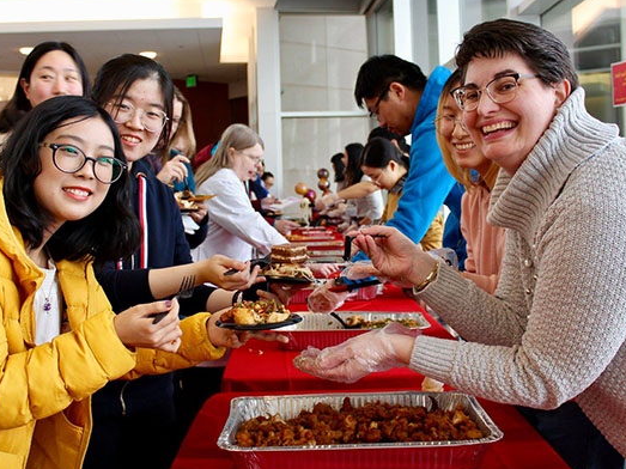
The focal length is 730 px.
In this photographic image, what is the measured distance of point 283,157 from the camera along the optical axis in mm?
9357

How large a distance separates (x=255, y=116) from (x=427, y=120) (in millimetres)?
6966

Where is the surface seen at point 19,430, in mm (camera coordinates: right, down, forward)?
(-500, 333, 1240)

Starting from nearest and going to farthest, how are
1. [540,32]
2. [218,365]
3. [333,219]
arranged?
[540,32] < [218,365] < [333,219]

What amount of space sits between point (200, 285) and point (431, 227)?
197cm

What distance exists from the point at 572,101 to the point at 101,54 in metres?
8.27

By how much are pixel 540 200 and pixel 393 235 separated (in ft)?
1.60

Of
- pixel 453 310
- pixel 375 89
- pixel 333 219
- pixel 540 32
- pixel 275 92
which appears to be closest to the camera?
pixel 540 32

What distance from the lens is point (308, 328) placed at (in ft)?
7.03

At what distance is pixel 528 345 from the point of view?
1140mm

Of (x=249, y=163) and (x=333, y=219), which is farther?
(x=333, y=219)

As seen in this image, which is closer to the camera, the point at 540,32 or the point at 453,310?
the point at 540,32

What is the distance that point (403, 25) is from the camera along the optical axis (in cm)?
756

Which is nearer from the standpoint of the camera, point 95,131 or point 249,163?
point 95,131

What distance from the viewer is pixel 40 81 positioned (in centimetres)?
233

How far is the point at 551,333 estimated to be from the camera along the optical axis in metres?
1.10

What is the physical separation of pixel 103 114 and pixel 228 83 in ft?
38.3

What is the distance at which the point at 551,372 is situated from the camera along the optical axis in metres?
1.10

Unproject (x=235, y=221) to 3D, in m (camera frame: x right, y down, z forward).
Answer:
(-0.40, -0.07, 3.79)

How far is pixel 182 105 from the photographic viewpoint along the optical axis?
2.91 m

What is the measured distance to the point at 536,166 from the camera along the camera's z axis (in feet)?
4.03

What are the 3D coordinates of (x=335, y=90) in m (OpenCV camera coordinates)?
(0.29, -1.87, 9.45)

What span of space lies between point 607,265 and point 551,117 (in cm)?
32
